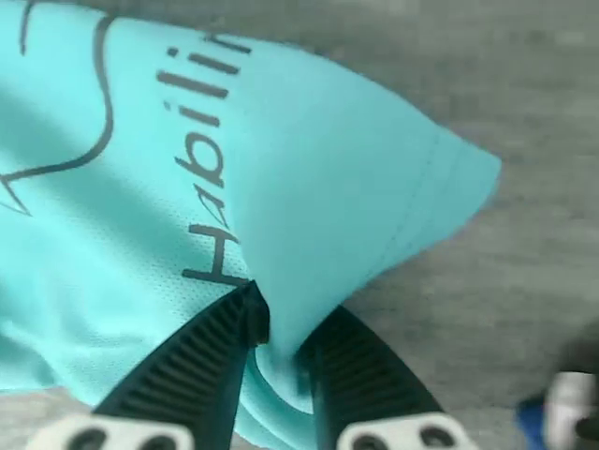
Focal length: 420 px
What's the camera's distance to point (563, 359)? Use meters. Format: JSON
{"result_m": 0.172}
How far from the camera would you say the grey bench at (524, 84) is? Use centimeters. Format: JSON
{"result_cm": 12.2}
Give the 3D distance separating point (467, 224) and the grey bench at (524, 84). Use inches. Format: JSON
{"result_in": 1.8}
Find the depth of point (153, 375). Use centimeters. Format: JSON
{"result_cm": 8.9}
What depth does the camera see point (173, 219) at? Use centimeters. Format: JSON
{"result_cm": 13.4}
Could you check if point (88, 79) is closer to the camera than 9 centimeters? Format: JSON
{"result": false}
